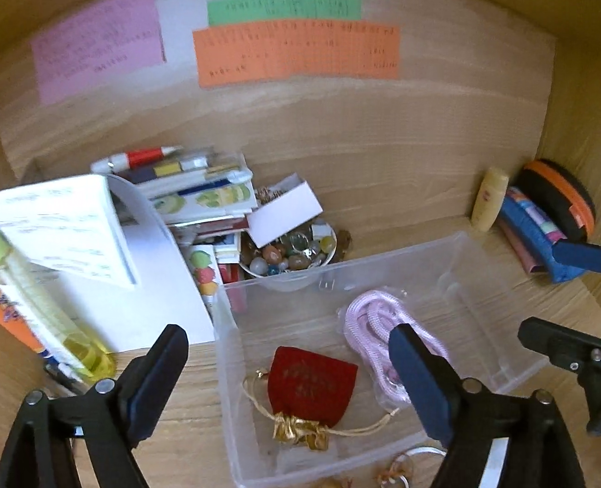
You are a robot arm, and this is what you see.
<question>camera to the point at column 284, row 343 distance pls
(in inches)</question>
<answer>10.5 inches</answer>
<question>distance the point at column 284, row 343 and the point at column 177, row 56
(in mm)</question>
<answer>297 millimeters</answer>
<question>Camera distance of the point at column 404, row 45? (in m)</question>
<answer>0.236 meters</answer>
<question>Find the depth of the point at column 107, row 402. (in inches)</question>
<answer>2.2 inches</answer>
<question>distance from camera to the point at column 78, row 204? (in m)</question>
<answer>0.105 meters</answer>
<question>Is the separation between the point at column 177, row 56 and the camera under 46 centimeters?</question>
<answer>Yes</answer>
